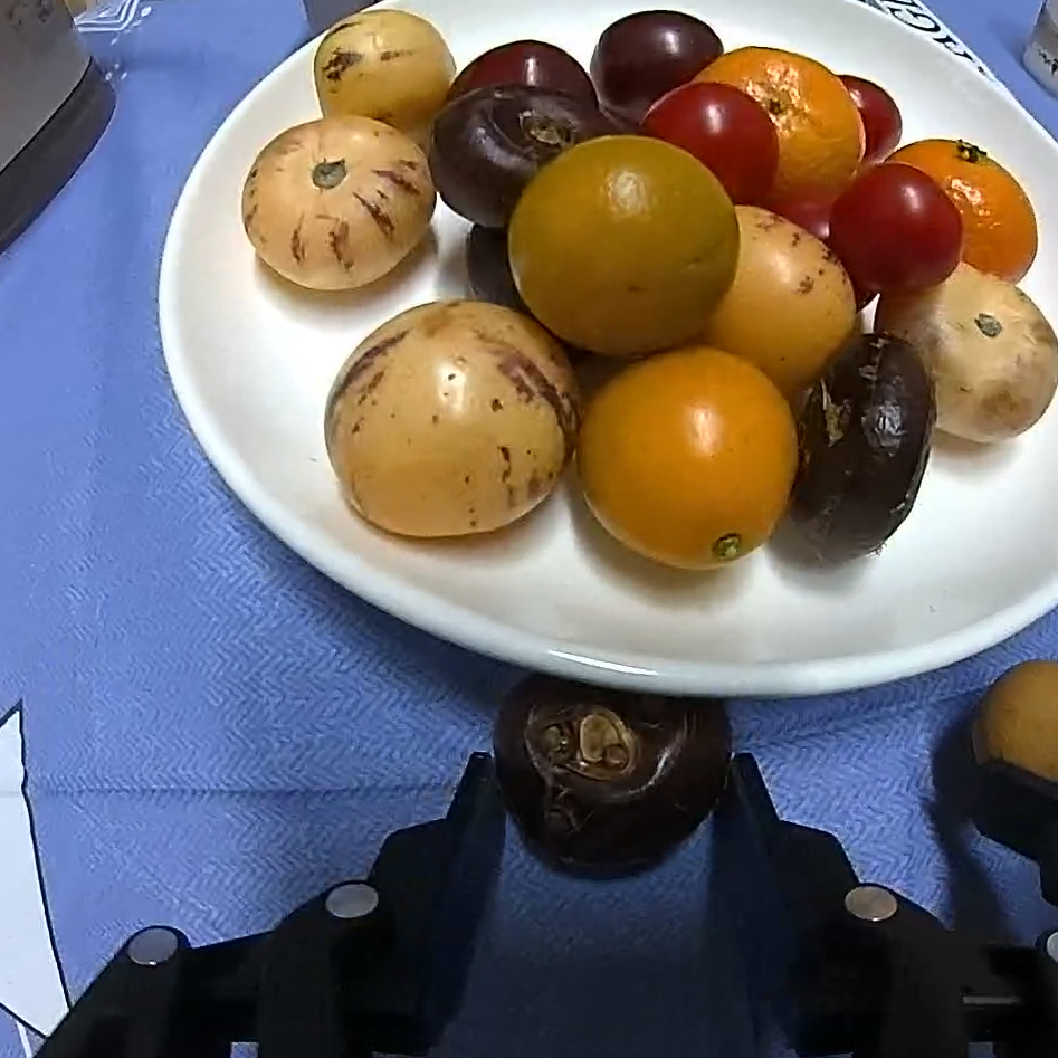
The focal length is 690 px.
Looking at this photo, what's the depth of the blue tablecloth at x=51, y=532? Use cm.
Roughly 13.3 cm from the viewpoint.
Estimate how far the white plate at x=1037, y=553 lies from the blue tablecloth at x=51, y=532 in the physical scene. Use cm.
~23.0 cm
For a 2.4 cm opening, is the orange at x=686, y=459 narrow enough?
no
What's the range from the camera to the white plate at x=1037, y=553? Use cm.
Approximately 11.8 cm.
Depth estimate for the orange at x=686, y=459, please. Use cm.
That's 10.2 cm.
